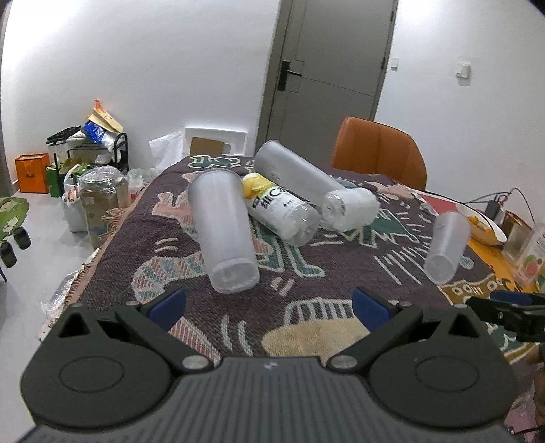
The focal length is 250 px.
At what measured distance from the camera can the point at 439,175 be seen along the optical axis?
3.713 feet

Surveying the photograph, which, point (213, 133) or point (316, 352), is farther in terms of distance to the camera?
point (213, 133)

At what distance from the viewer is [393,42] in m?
1.389

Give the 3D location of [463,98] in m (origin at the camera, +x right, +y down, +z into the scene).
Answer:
(0.990, -0.662, 0.880)

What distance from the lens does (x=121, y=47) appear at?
1238 millimetres

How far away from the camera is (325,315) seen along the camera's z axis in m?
0.267

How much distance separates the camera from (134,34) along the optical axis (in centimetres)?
120.3

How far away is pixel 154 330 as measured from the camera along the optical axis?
2.84 inches

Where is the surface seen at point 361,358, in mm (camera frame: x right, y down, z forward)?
(25, 36, 60)

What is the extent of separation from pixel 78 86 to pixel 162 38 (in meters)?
0.772

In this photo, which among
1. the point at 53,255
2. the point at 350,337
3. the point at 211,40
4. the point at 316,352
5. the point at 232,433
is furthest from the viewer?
the point at 211,40

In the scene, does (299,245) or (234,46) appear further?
(234,46)

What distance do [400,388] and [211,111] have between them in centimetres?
186.9

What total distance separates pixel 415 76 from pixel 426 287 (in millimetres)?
1576

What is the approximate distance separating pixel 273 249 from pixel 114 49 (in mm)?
1950

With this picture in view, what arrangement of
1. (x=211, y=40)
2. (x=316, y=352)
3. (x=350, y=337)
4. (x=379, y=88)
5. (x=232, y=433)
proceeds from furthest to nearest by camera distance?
(x=379, y=88), (x=211, y=40), (x=350, y=337), (x=316, y=352), (x=232, y=433)

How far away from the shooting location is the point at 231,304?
0.259 metres

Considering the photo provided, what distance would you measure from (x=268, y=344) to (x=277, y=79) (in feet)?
5.799

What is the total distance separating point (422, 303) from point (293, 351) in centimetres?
20.7

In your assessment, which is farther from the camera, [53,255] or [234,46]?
[234,46]

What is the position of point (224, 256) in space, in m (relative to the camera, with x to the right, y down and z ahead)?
(-0.045, 0.028, 0.249)

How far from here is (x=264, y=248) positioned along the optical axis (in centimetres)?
35.0

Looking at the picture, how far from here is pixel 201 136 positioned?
5.586ft
